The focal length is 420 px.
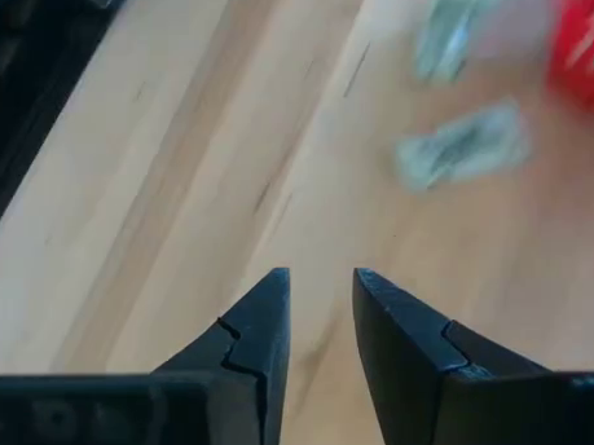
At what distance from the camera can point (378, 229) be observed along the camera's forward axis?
181 millimetres

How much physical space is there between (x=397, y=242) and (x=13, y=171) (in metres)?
0.20

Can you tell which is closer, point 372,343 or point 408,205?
point 372,343

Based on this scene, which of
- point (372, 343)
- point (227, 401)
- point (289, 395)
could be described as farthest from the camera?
point (289, 395)

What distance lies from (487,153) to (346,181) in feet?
0.20

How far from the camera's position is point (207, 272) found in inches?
7.23

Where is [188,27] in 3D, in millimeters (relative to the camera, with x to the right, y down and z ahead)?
(-60, -107, 228)

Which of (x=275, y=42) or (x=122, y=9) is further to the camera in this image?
(x=122, y=9)

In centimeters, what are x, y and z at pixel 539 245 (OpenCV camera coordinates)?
(9.6, 0.9, 16.8)

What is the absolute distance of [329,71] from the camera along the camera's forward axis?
0.678 ft

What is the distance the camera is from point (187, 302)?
18.1 cm

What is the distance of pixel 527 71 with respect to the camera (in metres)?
0.19

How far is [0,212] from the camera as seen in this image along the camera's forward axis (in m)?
0.21

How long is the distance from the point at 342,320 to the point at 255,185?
0.236ft

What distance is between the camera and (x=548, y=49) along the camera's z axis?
18.9 centimetres

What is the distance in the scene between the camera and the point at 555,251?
6.55 inches

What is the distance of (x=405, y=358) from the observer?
0.244 ft

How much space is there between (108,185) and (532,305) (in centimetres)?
19.4

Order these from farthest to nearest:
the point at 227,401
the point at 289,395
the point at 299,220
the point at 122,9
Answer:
the point at 122,9
the point at 299,220
the point at 289,395
the point at 227,401

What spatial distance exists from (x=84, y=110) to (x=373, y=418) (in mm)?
204

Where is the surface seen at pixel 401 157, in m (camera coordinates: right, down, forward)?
(0.045, -0.028, 0.181)

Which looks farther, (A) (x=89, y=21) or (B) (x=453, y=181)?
(A) (x=89, y=21)

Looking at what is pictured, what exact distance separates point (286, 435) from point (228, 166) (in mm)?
118
